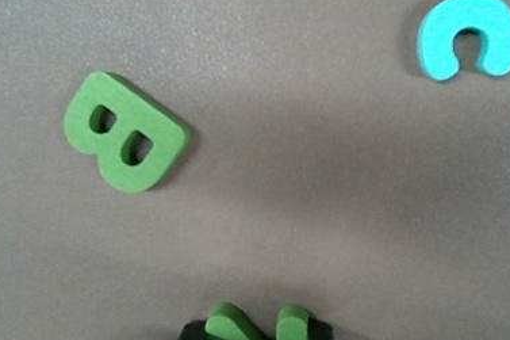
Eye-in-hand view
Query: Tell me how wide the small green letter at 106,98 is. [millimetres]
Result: about 22 mm
